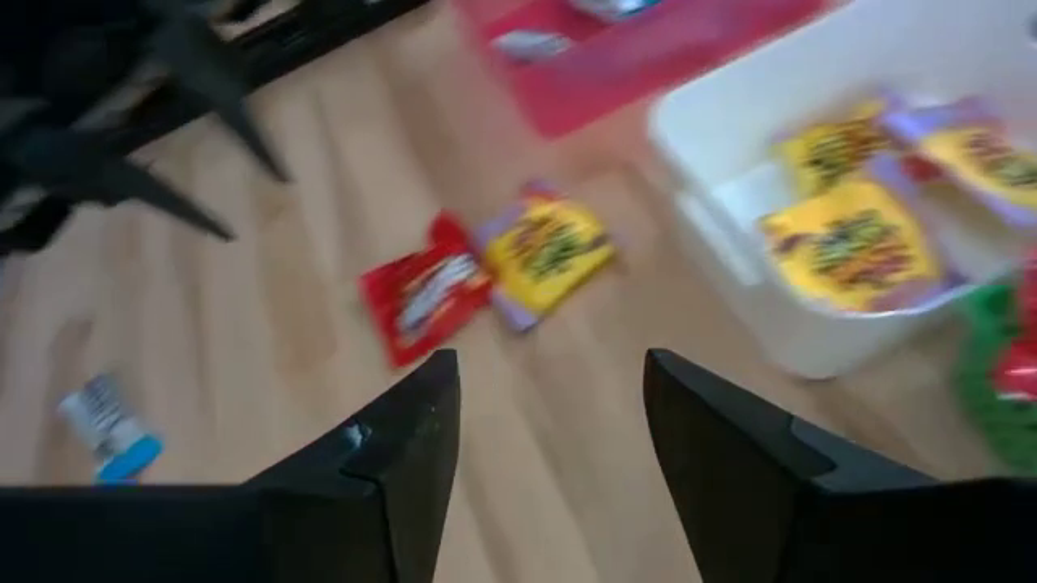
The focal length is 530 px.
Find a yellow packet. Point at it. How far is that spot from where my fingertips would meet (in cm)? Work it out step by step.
Where the fingertips would meet: at (566, 378), depth ≈ 10.9 cm
Yellow packet: at (545, 242), depth ≈ 30.5 cm
Ahead = object depth − fingertip depth = 30.5 − 10.9 = 19.6 cm
Right of the fingertips ≈ 0.7 cm
Down from the fingertips ≈ -4.5 cm
Total distance = √(ahead² + right² + down²) = √(19.6² + 0.7² + (-4.5)²) = 20.1 cm
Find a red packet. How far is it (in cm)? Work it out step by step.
Location: (426, 290)
Edges: (380, 326), (474, 252)
Span in pixels = √((474 − 380)² + (326 − 252)²) = 120 px
True span ≈ 7.3 cm
Distance = focal length × true span / span in pixels = 530 × 7.3 / 120 = 32.2 cm
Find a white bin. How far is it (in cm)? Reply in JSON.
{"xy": [937, 49], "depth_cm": 28.0}
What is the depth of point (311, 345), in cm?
32.9
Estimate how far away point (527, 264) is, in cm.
30.3
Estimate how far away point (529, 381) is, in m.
0.280
